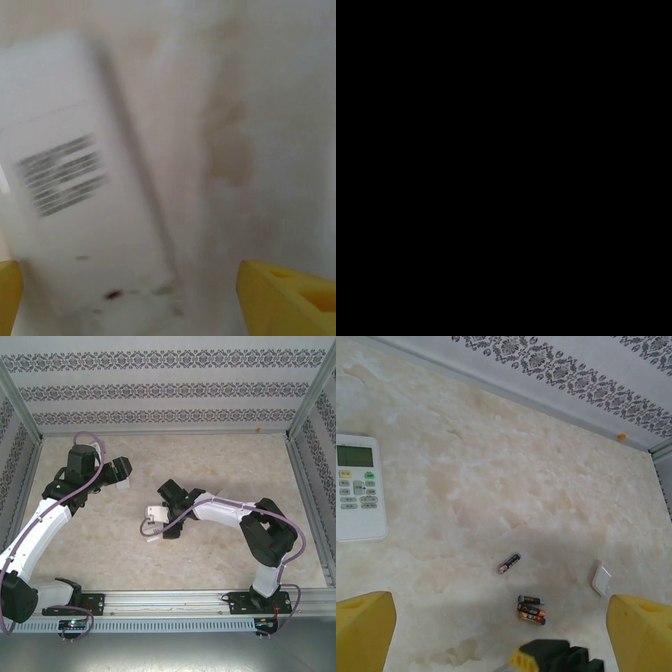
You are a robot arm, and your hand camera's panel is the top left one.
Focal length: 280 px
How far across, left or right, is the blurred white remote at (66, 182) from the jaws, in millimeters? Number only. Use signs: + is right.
-23
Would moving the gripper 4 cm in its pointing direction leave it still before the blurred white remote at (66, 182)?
nope
